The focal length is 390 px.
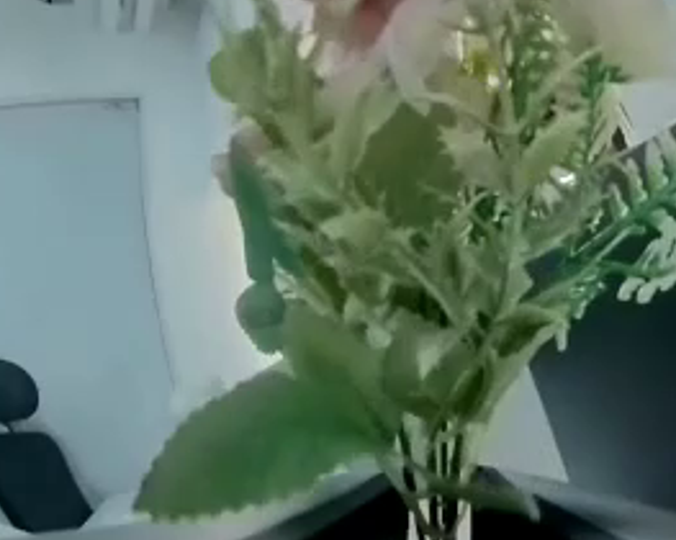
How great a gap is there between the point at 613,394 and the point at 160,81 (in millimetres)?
2126

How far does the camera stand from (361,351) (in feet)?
0.311

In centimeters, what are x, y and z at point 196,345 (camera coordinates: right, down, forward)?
(-53.6, 27.8, 147.3)

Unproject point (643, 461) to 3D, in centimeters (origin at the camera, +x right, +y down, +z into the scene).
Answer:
(17.3, 11.7, 16.6)

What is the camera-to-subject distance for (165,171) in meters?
1.652

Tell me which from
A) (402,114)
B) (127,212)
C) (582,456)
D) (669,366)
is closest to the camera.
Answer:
(402,114)

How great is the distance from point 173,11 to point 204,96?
2.075 ft

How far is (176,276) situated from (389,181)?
158.3 centimetres

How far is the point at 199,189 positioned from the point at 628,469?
174.3 centimetres

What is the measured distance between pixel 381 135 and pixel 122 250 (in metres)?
1.679

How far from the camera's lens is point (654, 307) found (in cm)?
15.4

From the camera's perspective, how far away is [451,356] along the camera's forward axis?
0.291 feet

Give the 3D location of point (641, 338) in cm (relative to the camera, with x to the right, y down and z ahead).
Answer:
(15.9, 3.7, 16.2)

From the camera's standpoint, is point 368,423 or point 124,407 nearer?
point 368,423

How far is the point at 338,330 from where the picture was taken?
0.318 ft

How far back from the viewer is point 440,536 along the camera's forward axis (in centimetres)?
8.9

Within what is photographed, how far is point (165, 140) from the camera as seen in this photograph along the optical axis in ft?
5.562

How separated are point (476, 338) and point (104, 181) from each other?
1.843 metres

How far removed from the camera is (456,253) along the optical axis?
0.087m

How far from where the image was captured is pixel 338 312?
9.7cm

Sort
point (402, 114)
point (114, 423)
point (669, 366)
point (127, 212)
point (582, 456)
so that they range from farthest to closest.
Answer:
point (127, 212), point (114, 423), point (582, 456), point (669, 366), point (402, 114)

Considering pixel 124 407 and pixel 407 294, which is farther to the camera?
pixel 124 407
